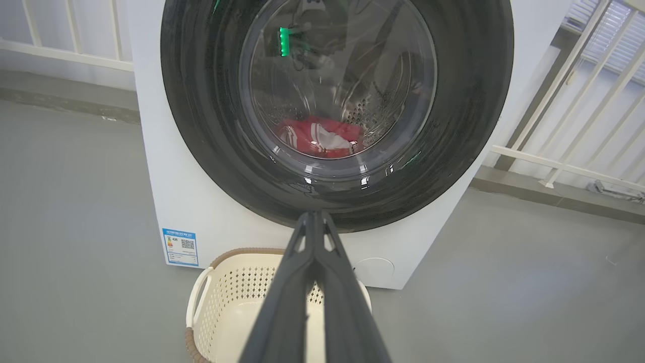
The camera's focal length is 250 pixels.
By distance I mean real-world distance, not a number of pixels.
distance from the spot at (414, 179) to the spot at (61, 36) is roughly 130.9 cm
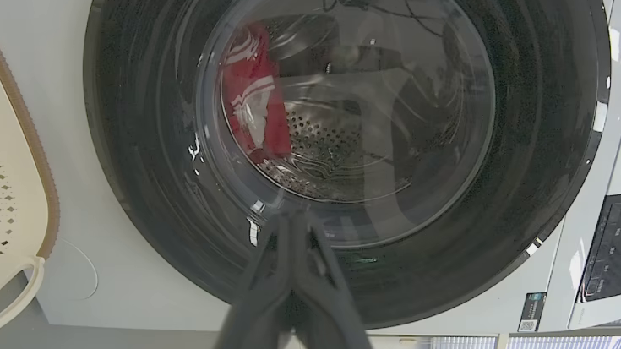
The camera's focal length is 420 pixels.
distance from the spot at (131, 100) to the spot at (92, 92) is roughly 3.7 cm
